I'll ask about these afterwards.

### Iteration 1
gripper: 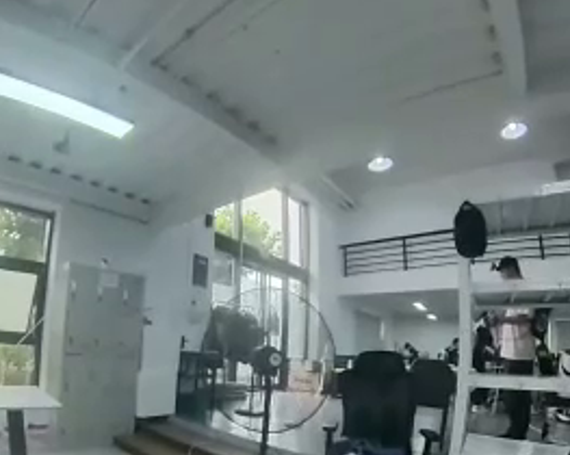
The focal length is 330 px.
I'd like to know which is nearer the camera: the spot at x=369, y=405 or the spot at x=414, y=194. the spot at x=369, y=405
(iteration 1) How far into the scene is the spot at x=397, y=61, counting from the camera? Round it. 2.4m

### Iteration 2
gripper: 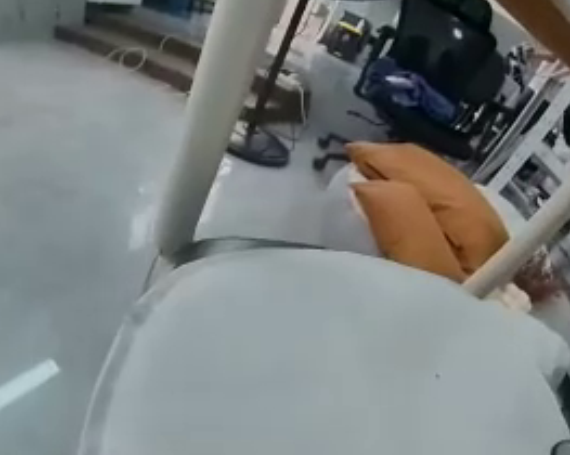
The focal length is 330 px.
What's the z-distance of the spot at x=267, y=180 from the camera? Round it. 1.4m

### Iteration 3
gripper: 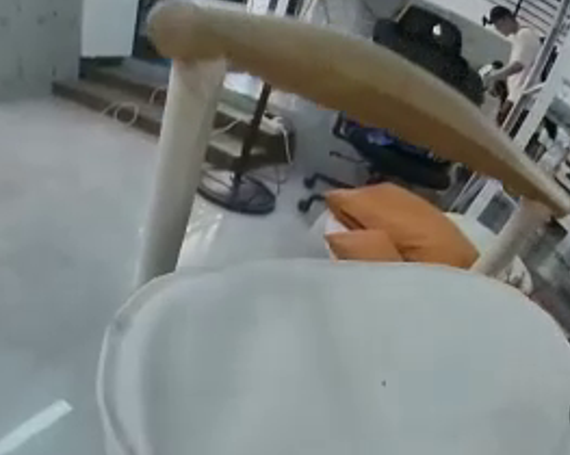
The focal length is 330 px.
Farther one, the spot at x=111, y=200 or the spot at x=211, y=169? the spot at x=211, y=169
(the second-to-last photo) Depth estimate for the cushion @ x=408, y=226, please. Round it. 0.9m
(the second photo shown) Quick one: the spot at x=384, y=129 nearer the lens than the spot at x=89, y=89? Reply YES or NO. NO
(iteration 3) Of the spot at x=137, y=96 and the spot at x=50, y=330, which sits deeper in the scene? the spot at x=137, y=96
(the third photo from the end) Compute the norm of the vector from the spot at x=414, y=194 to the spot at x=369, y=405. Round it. 7.5m
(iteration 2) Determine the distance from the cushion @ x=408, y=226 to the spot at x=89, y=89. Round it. 1.6m
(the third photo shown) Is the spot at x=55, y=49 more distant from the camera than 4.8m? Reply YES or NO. NO
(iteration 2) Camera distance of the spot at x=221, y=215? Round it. 1.1m
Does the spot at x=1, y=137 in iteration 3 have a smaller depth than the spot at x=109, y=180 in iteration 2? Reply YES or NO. NO
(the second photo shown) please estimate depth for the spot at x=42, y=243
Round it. 0.6m
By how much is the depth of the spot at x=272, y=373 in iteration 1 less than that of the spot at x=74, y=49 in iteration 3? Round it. 0.7m
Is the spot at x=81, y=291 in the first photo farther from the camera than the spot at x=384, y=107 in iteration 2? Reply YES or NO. YES
